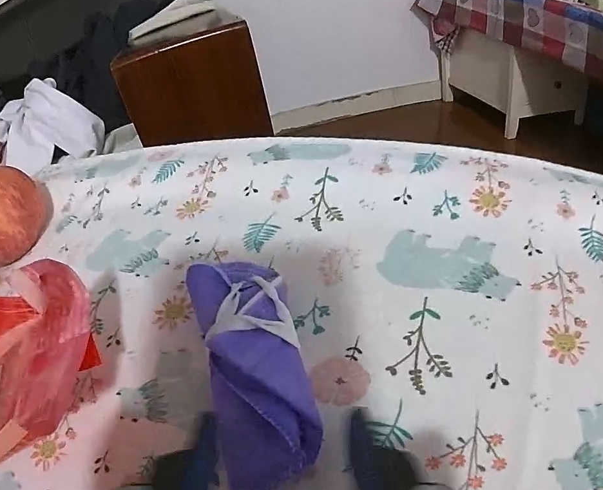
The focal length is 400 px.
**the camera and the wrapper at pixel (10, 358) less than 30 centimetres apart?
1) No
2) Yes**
2) Yes

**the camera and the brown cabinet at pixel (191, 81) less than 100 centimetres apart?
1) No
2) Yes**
2) Yes

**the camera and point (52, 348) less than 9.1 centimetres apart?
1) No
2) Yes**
1) No

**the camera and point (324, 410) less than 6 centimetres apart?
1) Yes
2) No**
2) No

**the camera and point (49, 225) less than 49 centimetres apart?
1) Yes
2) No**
1) Yes

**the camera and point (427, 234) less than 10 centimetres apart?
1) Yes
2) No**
2) No

